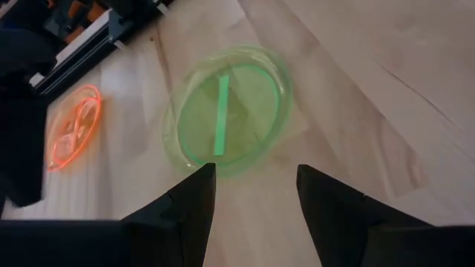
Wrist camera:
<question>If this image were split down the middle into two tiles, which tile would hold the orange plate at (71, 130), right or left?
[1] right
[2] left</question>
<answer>[2] left</answer>
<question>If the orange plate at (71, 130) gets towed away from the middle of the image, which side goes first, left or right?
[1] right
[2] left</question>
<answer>[2] left</answer>
